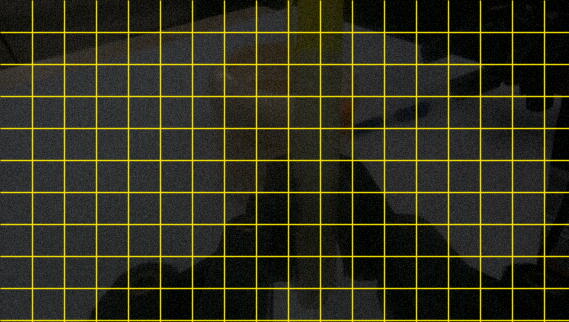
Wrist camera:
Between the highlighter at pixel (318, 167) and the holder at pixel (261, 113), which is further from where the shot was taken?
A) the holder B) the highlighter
A)
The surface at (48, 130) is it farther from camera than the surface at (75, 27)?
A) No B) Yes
A)
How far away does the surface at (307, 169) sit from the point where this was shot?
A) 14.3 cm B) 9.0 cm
B)
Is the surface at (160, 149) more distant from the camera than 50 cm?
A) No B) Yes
A)
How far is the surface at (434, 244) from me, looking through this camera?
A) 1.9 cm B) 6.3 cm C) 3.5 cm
B)
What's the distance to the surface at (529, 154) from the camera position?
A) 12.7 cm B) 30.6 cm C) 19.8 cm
B)
